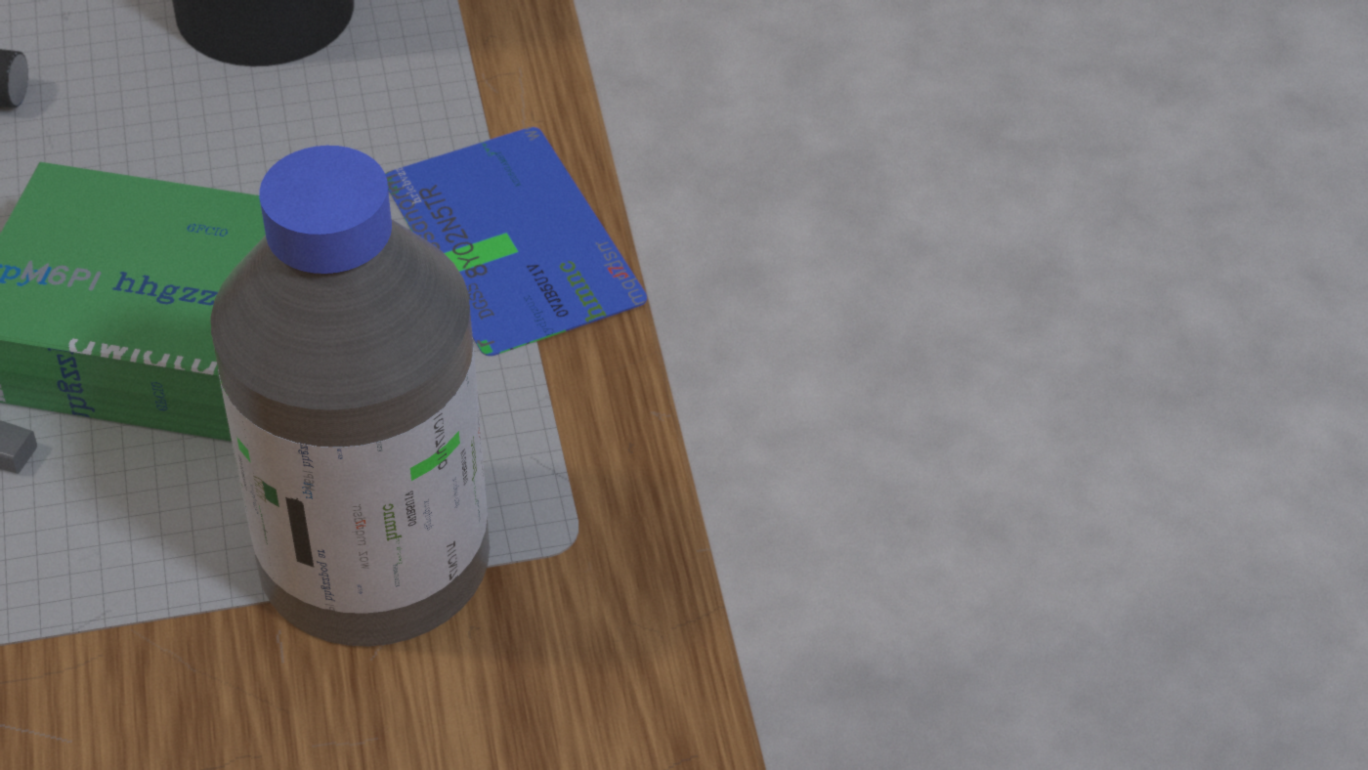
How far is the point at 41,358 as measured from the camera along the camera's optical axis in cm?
70.9

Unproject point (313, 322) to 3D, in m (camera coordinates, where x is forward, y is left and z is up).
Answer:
(0.596, 0.088, 0.015)

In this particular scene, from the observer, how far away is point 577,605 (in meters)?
0.68

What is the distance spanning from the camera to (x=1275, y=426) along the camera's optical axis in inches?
65.14

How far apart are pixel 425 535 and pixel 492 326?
11.7 centimetres

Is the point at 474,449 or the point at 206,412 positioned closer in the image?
the point at 474,449

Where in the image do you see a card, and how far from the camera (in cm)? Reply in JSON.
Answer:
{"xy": [516, 238], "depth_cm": 77.4}

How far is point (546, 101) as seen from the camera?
0.82 m

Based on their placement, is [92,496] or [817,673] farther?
[817,673]

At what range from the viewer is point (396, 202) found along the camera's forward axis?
2.572 ft

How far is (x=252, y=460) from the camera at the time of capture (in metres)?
0.63

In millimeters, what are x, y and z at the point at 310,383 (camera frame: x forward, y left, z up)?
(599, 89, 0)

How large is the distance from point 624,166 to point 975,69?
0.927ft

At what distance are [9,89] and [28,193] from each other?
72mm

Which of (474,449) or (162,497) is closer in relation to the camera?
(474,449)

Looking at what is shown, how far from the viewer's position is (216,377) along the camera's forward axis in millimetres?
699

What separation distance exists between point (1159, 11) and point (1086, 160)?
0.18m

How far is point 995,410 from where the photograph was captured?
65.43 inches
